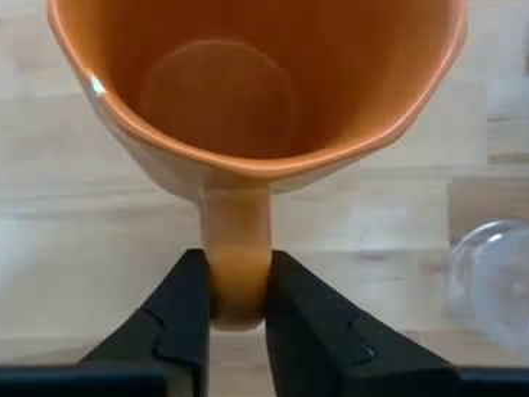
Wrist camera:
pixel of the orange ceramic mug	[257, 59]
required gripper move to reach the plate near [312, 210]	Not in view.
